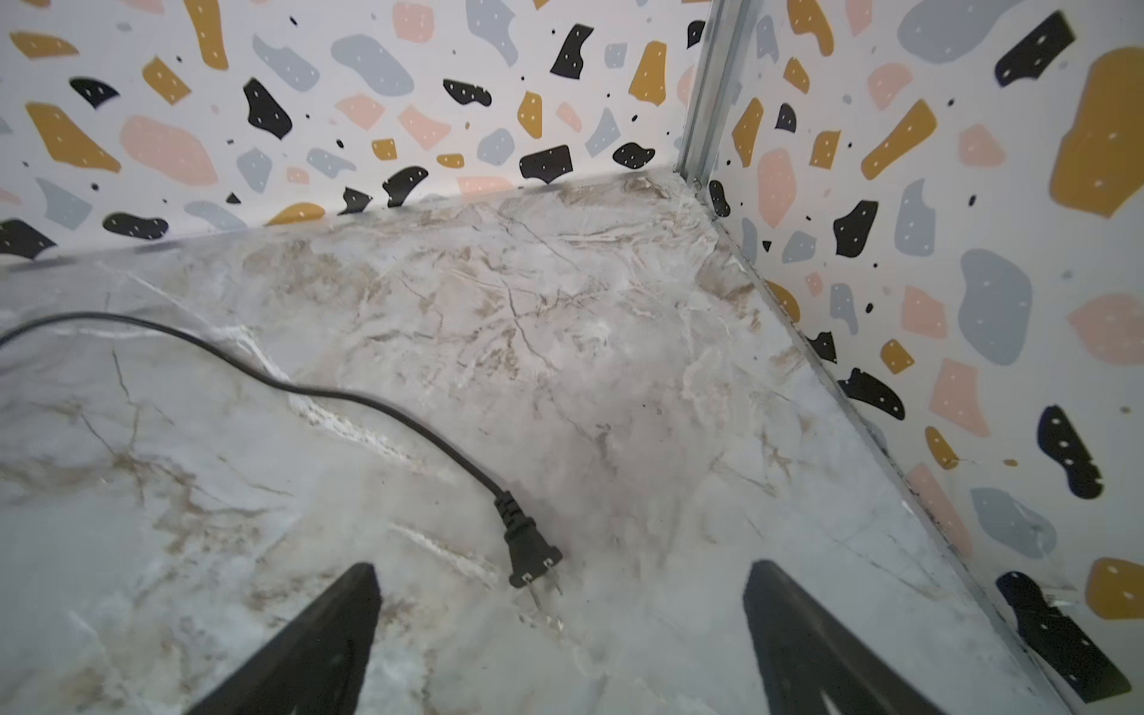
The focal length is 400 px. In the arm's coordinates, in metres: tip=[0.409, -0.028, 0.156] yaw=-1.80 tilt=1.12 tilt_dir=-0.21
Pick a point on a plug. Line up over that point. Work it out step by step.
Plug: at (531, 547)
Spot straight below the gripper: (574, 637)
Error right in the image: about -0.022 m
Error up in the image: about 0.035 m
Image right, in the arm's axes = (cos(yaw), sin(yaw)) = (cos(-1.80), sin(-1.80)) = (-0.227, -0.974)
Image up, in the arm's axes = (-sin(yaw), cos(yaw)) = (0.974, -0.227)
Move = error right * image right + error up * image up = -0.022 * (-0.227, -0.974) + 0.035 * (0.974, -0.227) = (0.039, 0.013) m
New position = tip + move = (0.409, -0.028) + (0.039, 0.013) = (0.448, -0.015) m
Distance to move = sqrt(0.039^2 + 0.013^2) = 0.041 m
Lined up to begin with (within 0.02 m)? 0.041 >= 0.02, so no
